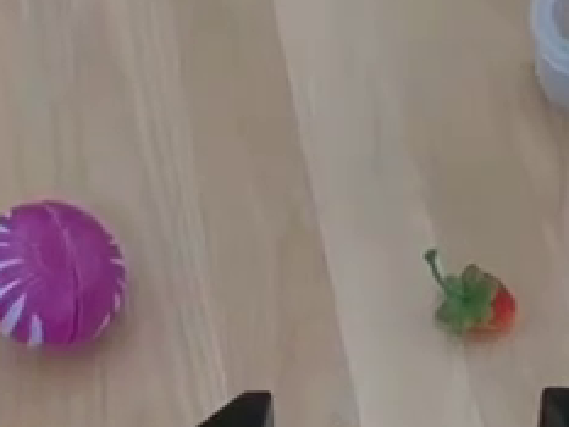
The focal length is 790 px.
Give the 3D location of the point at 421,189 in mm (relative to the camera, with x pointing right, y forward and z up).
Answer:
(59, 339, 10)

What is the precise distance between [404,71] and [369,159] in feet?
0.162

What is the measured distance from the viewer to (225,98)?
360 millimetres

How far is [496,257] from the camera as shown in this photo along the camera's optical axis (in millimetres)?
324

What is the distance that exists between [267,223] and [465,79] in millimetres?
115

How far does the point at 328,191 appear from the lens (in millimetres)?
338

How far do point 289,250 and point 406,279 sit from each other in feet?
0.163

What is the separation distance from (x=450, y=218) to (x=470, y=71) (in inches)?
3.00

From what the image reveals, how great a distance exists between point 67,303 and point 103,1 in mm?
166

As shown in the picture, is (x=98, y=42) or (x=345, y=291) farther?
(x=98, y=42)

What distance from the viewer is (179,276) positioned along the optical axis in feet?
1.055

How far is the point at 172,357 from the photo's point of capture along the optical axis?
1.005 feet

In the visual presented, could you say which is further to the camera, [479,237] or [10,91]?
[10,91]

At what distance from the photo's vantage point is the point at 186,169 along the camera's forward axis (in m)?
0.344

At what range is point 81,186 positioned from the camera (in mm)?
341

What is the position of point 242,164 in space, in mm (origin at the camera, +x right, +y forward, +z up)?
(-17, 345, 20)

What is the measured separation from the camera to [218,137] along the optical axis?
351mm

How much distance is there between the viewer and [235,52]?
37.1cm

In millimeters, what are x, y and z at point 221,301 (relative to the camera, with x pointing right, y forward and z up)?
(-25, 317, -36)

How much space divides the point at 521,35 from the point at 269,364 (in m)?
0.198
